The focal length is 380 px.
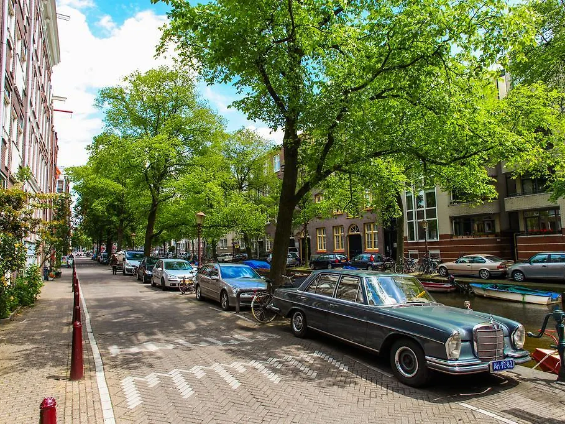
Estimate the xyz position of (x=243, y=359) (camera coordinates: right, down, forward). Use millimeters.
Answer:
(-695, 2619, 6815)

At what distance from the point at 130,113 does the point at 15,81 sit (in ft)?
35.1

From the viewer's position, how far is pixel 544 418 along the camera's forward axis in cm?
451

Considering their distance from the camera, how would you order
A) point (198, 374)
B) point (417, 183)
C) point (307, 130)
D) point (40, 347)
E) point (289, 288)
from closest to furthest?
point (198, 374)
point (40, 347)
point (289, 288)
point (307, 130)
point (417, 183)

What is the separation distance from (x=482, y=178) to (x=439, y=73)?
5.32 meters

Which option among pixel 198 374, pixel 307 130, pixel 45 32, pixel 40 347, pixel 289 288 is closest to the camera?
pixel 198 374

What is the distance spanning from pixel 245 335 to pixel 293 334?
1.13 m

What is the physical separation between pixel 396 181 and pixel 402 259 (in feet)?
30.4

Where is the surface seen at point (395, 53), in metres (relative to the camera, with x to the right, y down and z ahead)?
(2.71, -3.81, 9.28)

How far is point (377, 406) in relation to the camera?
15.8 feet

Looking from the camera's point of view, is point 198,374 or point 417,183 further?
point 417,183

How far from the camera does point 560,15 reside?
17075mm

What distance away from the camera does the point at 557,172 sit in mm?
17310

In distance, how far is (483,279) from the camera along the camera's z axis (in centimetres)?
2097

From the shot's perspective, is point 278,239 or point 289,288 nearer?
point 289,288

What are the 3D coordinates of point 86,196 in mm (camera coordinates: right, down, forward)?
(-21285, -1717, 41501)

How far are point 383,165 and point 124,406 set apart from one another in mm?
11022

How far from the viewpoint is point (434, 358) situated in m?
5.11

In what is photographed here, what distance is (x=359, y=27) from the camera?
10.8 meters

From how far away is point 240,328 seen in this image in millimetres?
9641

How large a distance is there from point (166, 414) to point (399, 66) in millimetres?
8730

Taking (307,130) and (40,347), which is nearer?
(40,347)

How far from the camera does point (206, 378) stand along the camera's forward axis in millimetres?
5792
